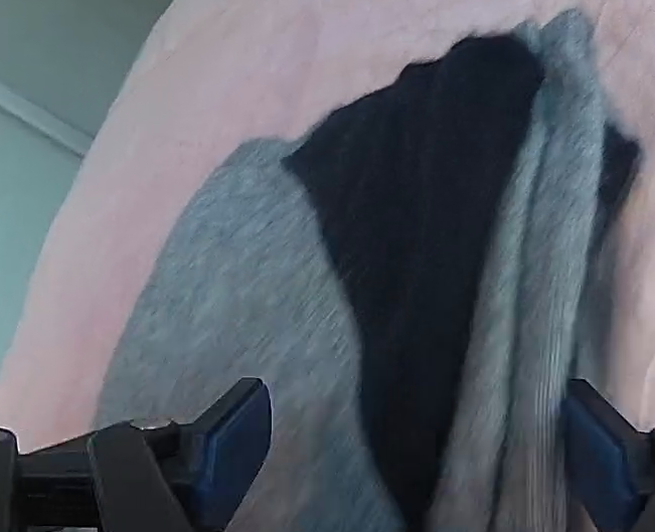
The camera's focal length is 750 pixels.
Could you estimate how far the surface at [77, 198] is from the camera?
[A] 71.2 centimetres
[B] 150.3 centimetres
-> A
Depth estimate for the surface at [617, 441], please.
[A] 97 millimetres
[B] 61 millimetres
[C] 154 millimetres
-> A
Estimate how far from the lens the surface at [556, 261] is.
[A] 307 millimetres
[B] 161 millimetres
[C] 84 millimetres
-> B
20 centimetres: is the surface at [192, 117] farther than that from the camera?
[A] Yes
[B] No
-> A
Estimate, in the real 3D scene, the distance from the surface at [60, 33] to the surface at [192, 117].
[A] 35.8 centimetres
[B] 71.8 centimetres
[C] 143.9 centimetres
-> B
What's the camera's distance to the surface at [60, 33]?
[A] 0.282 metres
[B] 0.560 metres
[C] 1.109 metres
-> C
